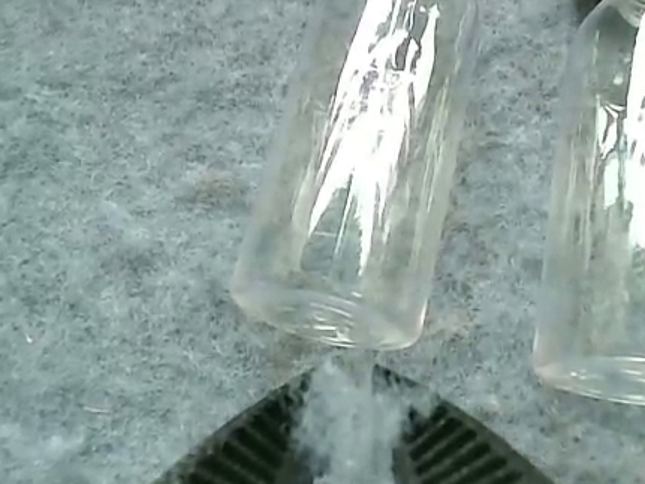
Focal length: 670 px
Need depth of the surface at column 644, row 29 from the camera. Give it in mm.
152 mm.
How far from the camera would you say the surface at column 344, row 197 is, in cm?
14 cm.
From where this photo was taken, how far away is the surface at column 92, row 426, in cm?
16 cm.
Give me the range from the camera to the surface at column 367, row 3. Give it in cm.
16 cm.
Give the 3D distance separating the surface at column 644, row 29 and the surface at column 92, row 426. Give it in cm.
16 cm.
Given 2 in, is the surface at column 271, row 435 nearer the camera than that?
No.
